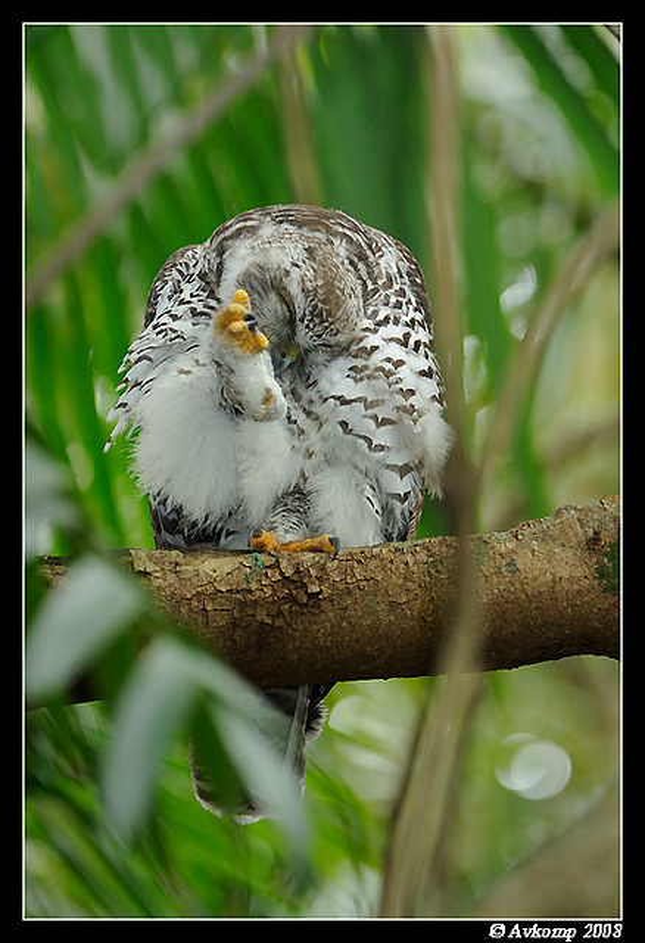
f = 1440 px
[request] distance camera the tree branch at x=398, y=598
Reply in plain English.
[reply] 40.7 in, roughly.
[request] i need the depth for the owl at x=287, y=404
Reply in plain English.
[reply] Depth: 44.9 in.
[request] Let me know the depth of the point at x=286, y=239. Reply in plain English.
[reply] Roughly 44.9 in from the viewpoint.
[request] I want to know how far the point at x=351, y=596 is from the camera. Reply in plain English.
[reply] It's roughly 40.8 in from the lens.
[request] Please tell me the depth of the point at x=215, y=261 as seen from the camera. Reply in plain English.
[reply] The camera is 45.0 in from the point at x=215, y=261.
